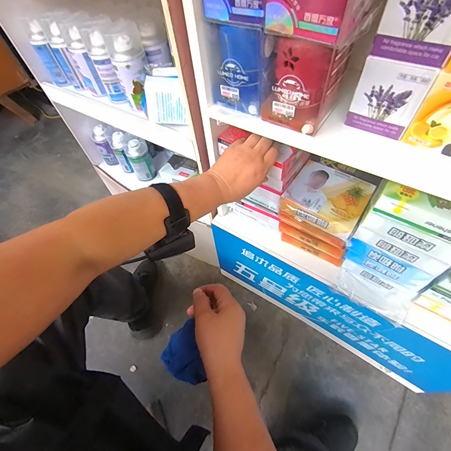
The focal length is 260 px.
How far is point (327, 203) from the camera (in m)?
0.458
